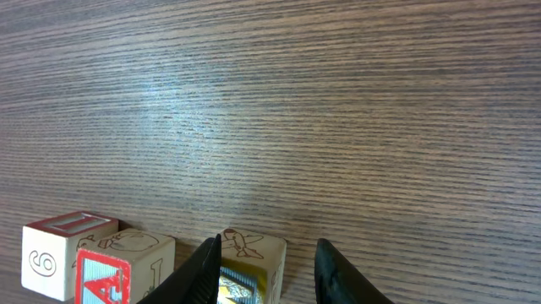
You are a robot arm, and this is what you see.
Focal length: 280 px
How far into the scene is the spot at pixel <271, 263>, counting from the camera, in inches? Leave out the unit. 4.0
Find the distance between the spot at pixel <168, 57> and the camera. In inches, please. Leave out the unit. 5.4
which is nearer, the spot at pixel <70, 104> or the spot at pixel <231, 289> spot at pixel <231, 289>
What is the distance between the camera and the spot at pixel <409, 13>, in inches? Leave out the unit. 4.1
Which of the spot at pixel <325, 272> and the spot at pixel <58, 97> is at the front, depth-wise? spot at pixel <325, 272>
